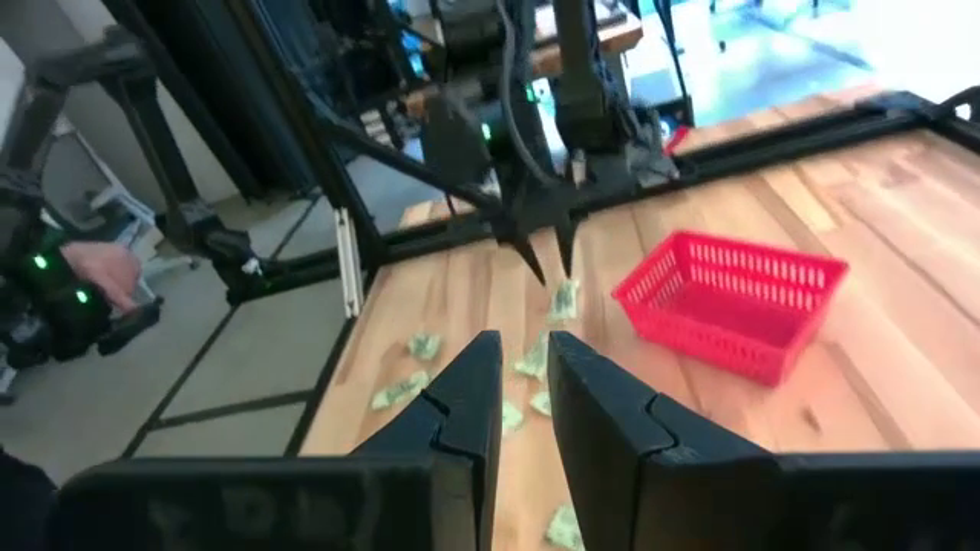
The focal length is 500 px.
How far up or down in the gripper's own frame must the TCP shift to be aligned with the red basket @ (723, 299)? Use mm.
133 mm down

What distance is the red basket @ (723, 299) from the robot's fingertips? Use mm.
about 419 mm

